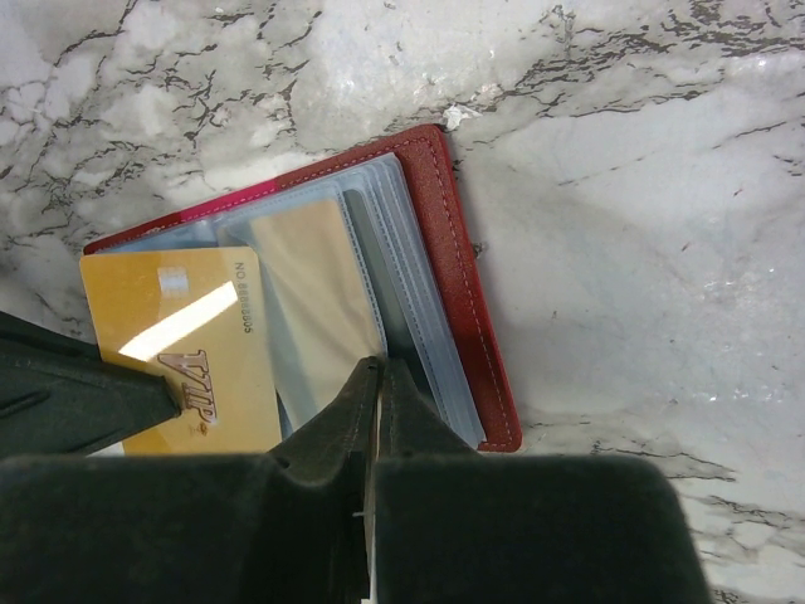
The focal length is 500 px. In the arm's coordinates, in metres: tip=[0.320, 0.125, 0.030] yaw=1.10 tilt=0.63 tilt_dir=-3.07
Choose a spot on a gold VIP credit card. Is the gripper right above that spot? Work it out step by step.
Gold VIP credit card: pixel (190, 359)
Going straight down, the gripper lands at: (410, 344)
Offset right in the picture: about -0.067 m
Offset up in the picture: about -0.003 m
Picture right, in the arm's axes = (cos(yaw), sin(yaw)) = (cos(1.10), sin(1.10)) = (0.454, 0.891)
Picture up, in the arm's axes = (-sin(yaw), cos(yaw)) = (-0.891, 0.454)
Move = offset right * picture right + offset up * picture up = -0.067 * (0.454, 0.891) + (-0.003) * (-0.891, 0.454) = (-0.028, -0.061) m
Target = tip + move = (0.320, 0.125) + (-0.028, -0.061) = (0.292, 0.064) m
Distance to move = sqrt((-0.028)^2 + (-0.061)^2) = 0.067 m
Lined up (within 0.02 m)? 0.067 >= 0.02, so no
